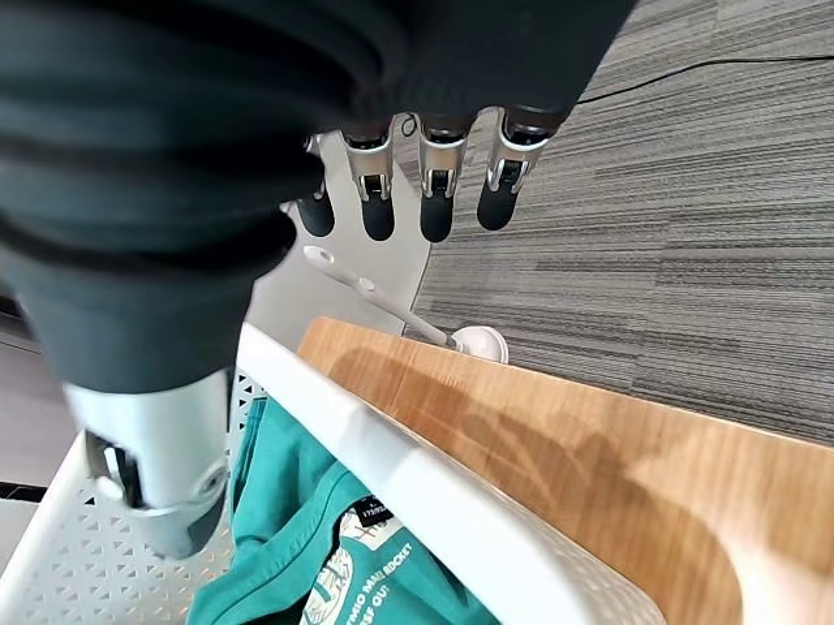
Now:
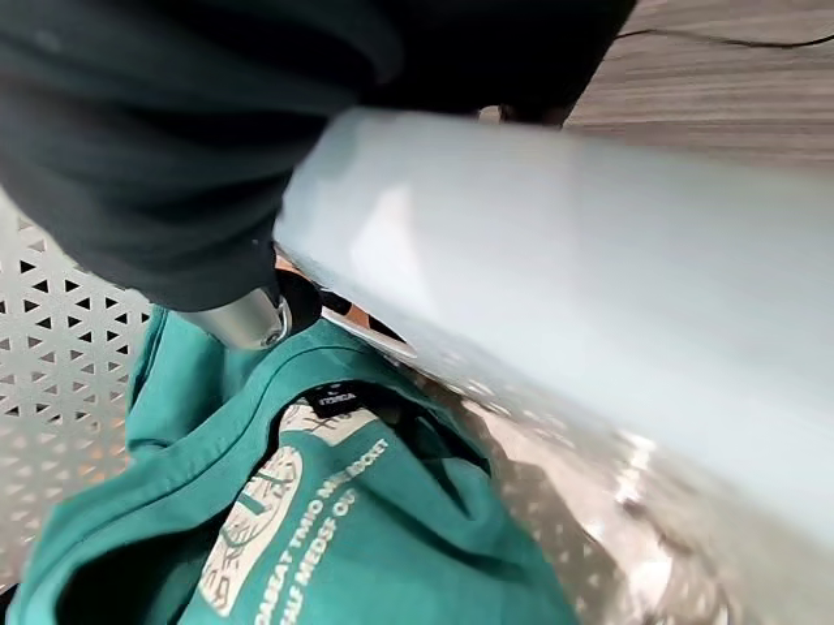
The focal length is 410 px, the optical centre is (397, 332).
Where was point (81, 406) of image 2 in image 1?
hidden
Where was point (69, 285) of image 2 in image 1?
hidden
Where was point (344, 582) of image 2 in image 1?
out of view
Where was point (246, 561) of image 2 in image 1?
out of view
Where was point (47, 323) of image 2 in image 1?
hidden
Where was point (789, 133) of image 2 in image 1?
out of view
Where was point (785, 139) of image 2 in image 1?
out of view
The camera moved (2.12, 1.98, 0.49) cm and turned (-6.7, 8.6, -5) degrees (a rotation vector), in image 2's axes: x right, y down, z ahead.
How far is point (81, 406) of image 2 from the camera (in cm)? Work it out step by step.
In image 1: hidden, so can't triangulate
Depth by eye: about 22.3 cm
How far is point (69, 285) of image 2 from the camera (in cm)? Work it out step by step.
In image 1: hidden, so can't triangulate
Depth by eye: about 21.2 cm
